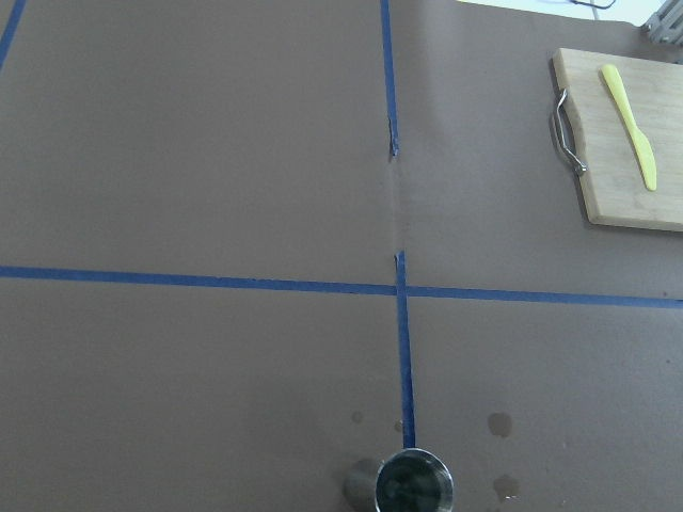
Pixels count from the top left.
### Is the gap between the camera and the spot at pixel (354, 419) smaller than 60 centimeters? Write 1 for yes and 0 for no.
1

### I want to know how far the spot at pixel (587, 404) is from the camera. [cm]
It's roughly 44.7 centimeters from the lens.

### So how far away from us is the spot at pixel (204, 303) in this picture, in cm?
Depth: 42.6 centimeters.

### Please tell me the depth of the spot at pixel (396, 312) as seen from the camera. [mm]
Approximately 452 millimeters.

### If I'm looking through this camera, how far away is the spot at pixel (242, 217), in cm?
About 46.5 centimeters from the camera.

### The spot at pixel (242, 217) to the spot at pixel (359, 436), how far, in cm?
About 22.1 centimeters apart.

